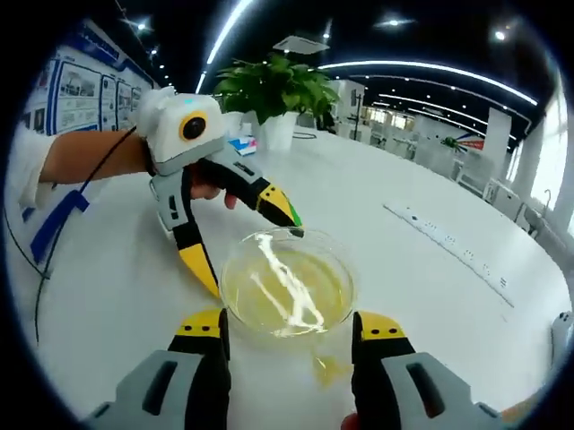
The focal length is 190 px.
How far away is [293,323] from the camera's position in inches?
4.44

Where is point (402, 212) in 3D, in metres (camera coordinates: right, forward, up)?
(0.182, 0.290, 0.015)

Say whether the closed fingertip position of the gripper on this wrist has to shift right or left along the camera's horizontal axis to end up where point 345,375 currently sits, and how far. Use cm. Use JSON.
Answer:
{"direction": "right", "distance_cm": 2.2}

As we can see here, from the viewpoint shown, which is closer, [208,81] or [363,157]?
[363,157]

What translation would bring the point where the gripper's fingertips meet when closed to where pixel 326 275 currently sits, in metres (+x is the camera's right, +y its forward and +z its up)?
(0.012, 0.011, 0.014)

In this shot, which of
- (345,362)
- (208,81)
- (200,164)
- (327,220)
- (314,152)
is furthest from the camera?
(208,81)

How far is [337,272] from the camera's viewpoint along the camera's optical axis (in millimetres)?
141

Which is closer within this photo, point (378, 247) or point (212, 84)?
point (378, 247)

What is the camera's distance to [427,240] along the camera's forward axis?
0.748 ft

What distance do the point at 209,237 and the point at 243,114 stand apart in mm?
425

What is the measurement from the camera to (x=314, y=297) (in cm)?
12.6

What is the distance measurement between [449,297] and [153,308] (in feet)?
0.95

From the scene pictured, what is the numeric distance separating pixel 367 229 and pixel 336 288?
0.431 feet

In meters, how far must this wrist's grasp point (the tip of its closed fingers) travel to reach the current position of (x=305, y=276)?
0.02

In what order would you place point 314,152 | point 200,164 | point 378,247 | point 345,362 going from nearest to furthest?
point 345,362 → point 200,164 → point 378,247 → point 314,152

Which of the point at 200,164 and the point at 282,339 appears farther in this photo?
the point at 200,164

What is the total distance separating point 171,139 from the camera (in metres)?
0.12

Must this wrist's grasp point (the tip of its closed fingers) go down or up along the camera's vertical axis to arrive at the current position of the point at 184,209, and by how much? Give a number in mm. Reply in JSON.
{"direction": "up", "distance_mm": 65}

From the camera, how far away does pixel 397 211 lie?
290 mm

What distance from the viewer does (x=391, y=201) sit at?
0.33 m

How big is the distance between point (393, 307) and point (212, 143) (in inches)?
8.90

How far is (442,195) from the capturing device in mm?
398

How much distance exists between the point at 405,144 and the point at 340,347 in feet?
13.76

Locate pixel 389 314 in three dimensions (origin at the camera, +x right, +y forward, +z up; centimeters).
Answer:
(8.0, 13.5, -8.0)

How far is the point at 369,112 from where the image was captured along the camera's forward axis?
164.60 inches

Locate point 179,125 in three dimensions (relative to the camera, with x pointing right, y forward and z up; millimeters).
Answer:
(-93, 118, 77)
